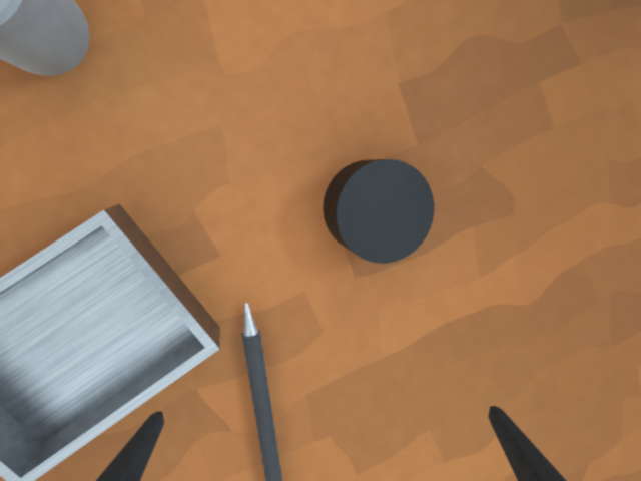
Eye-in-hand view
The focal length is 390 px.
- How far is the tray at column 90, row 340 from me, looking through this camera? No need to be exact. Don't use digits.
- seventeen centimetres
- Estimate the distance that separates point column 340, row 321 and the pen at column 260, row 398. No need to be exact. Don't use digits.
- five centimetres
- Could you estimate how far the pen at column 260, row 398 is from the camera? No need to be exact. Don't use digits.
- nineteen centimetres
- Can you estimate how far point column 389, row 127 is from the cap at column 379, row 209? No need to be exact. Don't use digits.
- five centimetres
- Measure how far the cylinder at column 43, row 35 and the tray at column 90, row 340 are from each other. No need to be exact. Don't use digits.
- twelve centimetres
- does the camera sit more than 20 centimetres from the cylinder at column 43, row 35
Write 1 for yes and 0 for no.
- 0
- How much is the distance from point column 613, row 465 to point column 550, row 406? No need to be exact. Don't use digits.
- eight centimetres
